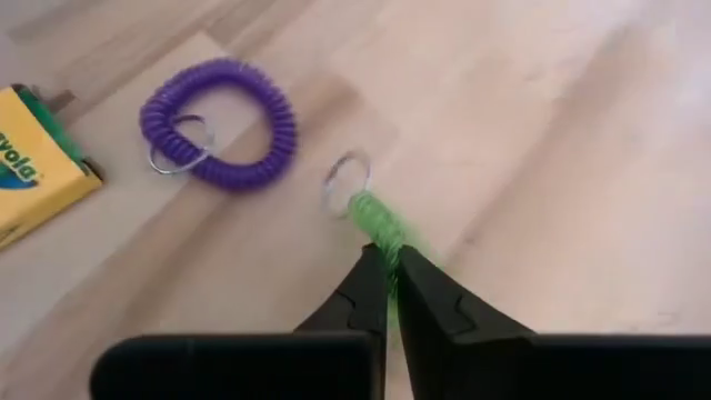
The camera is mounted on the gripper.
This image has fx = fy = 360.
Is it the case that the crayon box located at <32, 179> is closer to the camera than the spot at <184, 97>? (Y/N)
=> Y
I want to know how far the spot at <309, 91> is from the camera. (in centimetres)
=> Roughly 15 centimetres from the viewpoint.
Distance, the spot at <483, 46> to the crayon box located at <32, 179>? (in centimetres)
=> The distance is about 18 centimetres.
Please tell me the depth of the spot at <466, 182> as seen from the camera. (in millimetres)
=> It's about 153 millimetres away.
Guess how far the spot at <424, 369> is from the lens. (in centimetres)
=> That's 7 centimetres.
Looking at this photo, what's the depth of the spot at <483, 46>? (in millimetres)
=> Depth: 168 millimetres.
